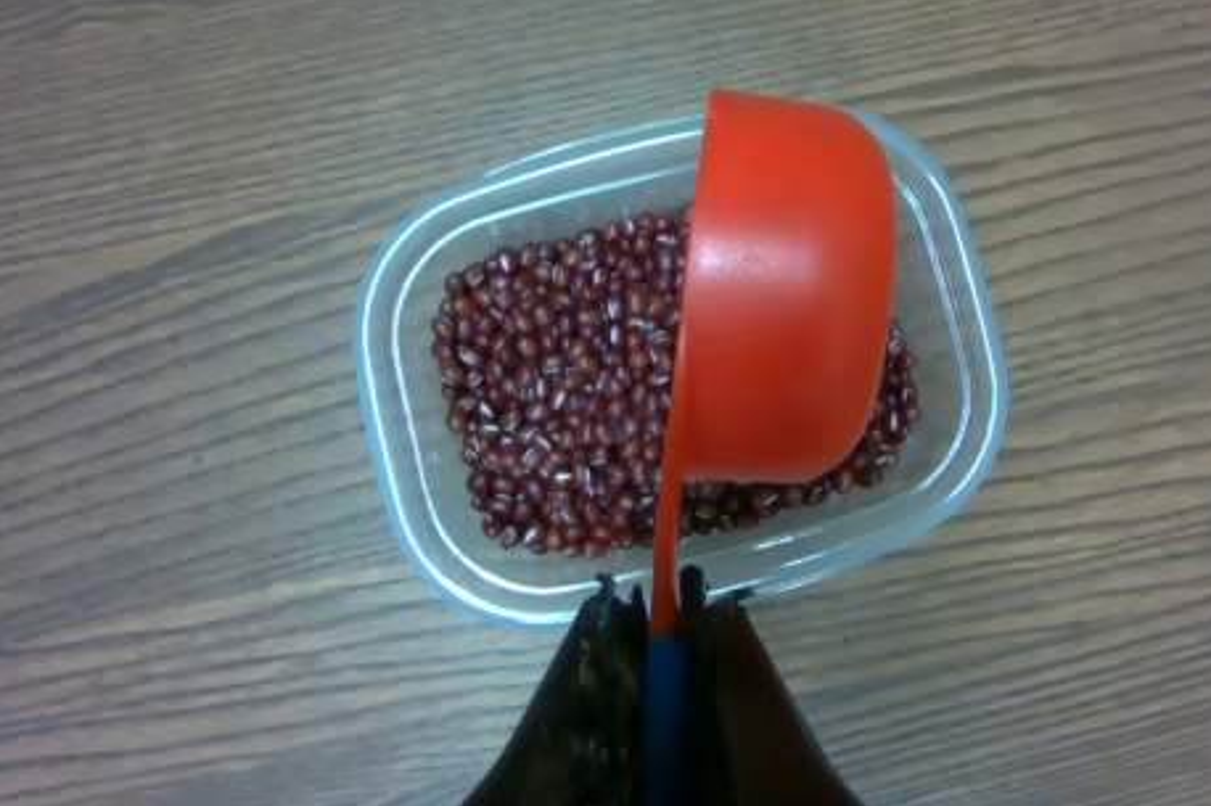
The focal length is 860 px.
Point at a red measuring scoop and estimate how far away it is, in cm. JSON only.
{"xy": [791, 215], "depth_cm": 11.5}
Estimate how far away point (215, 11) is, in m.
0.294
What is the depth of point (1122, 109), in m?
0.302
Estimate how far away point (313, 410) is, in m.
0.283
